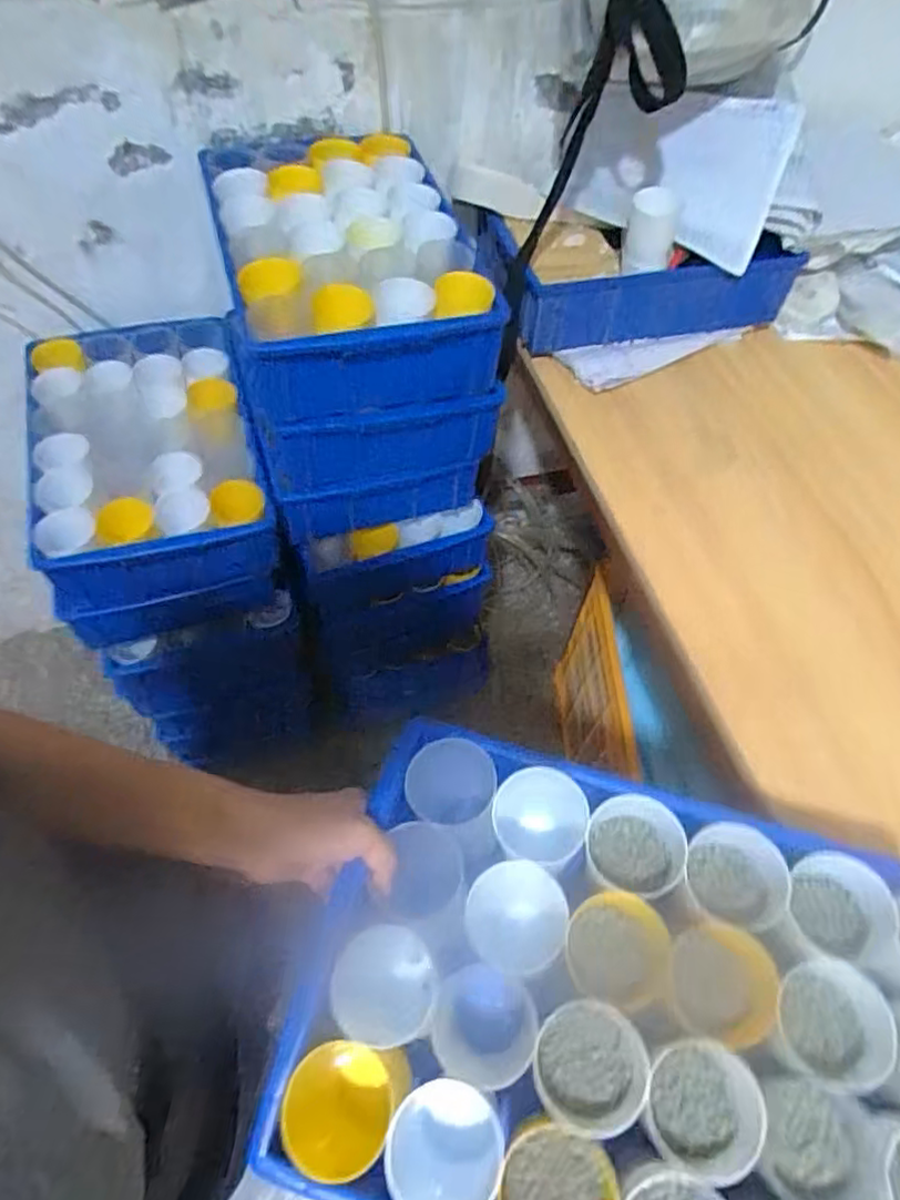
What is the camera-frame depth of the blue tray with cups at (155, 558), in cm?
89.7
